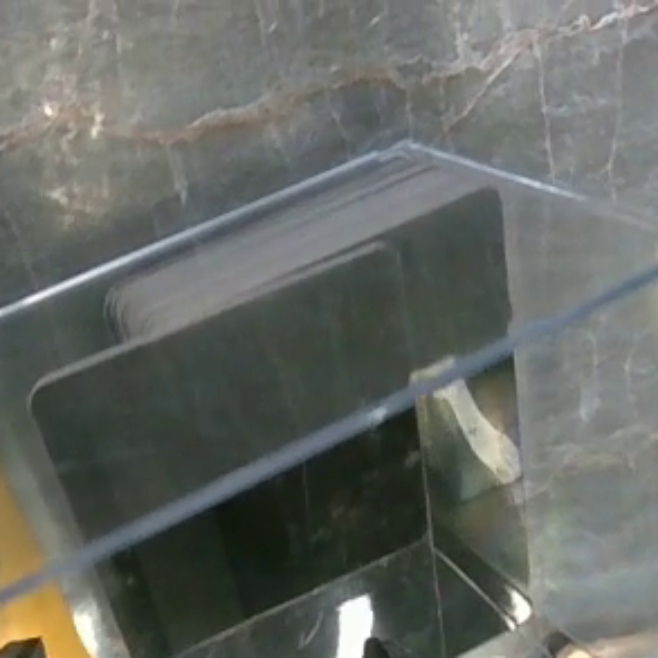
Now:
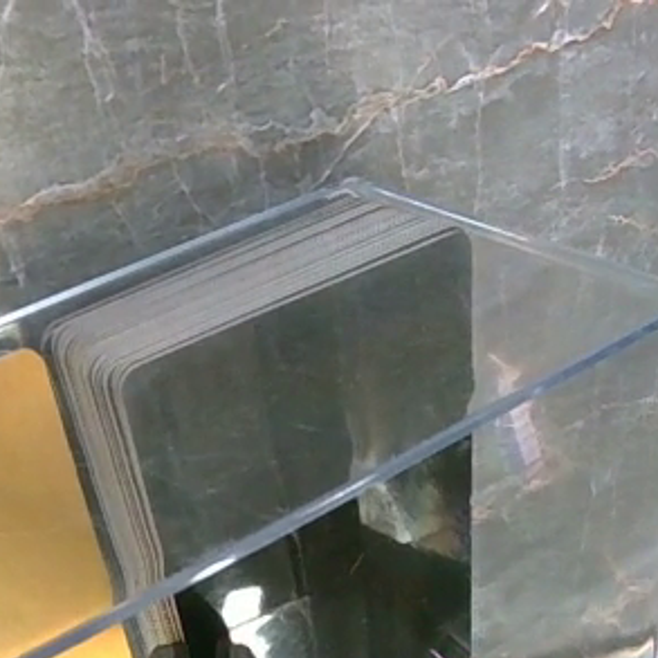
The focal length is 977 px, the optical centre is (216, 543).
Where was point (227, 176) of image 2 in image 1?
[376, 106]
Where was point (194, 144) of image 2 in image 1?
[346, 75]
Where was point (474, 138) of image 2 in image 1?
[615, 76]
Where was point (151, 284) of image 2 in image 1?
[301, 206]
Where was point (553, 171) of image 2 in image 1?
out of view
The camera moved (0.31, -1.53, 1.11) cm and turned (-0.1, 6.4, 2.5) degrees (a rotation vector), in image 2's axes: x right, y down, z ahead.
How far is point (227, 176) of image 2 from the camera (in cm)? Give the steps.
In image 1: (376, 106)
Lens distortion: small
Corrected for the turn = (376, 106) rotated by (0.1, -6.4, -2.5) degrees = (247, 105)
Parallax in y = 105 - 176 = -71 px
Pixels from centre = 105 - 543 = -438 px
Depth = (focal length · move down - pixels from centre · move ahead) / parallax = (977 · (-1.53) - (-438) · 1.11) / (-71) = (-1494.81 - (-486.18)) / (-71) = -1008.63 / (-71) = 14.2 cm
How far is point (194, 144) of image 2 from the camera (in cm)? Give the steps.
In image 1: (346, 75)
Lens distortion: small
Corrected for the turn = (346, 75) rotated by (0.1, -6.4, -2.5) degrees = (216, 74)
Parallax in y = 74 - 144 = -70 px
Pixels from centre = 74 - 543 = -469 px
Depth = (focal length · move down - pixels from centre · move ahead) / parallax = (977 · (-1.53) - (-469) · 1.11) / (-70) = (-1494.81 - (-520.59)) / (-70) = -974.22 / (-70) = 13.9 cm
